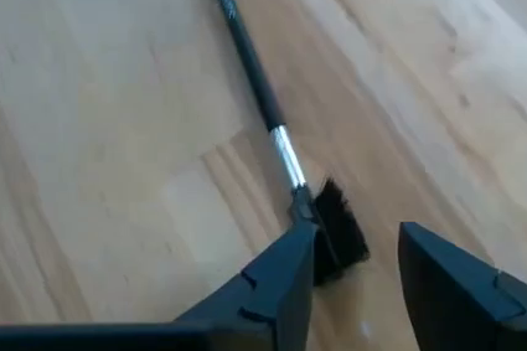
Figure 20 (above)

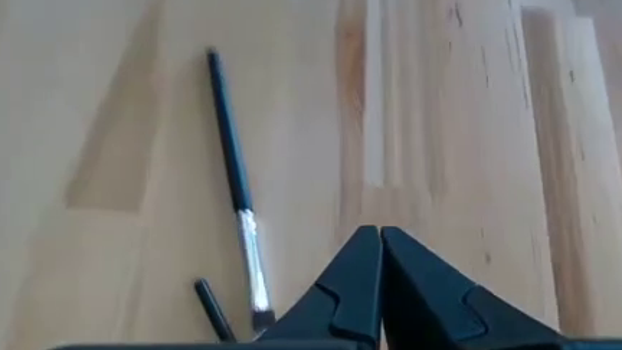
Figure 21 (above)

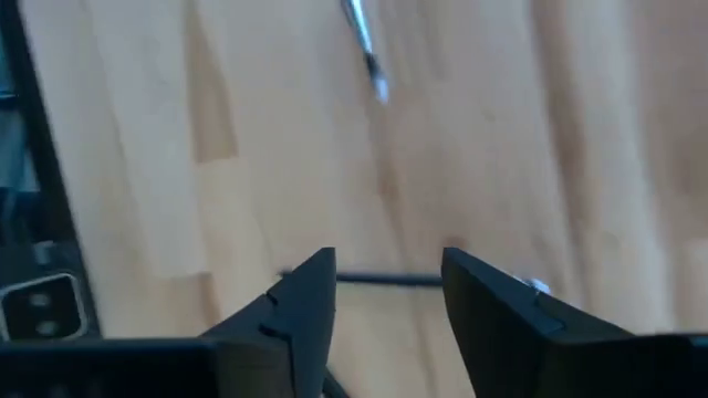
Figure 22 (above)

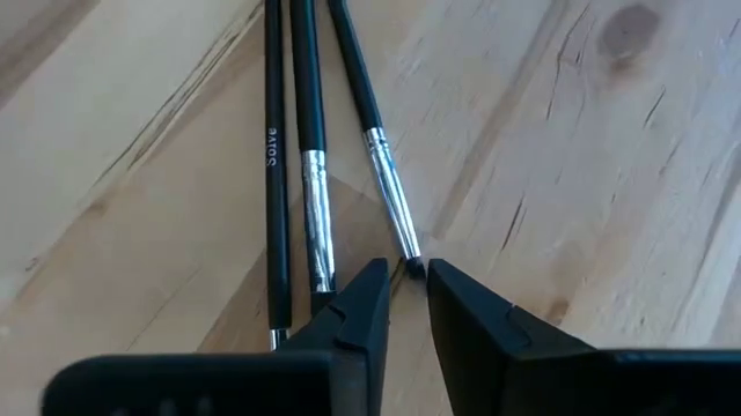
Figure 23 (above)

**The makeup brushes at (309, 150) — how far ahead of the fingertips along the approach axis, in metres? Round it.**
0.01

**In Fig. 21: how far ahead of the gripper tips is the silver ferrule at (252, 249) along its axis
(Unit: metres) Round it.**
0.07

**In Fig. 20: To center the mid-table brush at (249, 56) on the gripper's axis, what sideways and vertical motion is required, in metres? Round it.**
left by 0.04, up by 0.04

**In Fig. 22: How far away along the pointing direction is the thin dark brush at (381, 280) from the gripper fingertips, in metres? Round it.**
0.09

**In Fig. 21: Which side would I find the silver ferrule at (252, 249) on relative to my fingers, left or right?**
left

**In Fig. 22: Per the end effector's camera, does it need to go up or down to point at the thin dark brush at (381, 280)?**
down

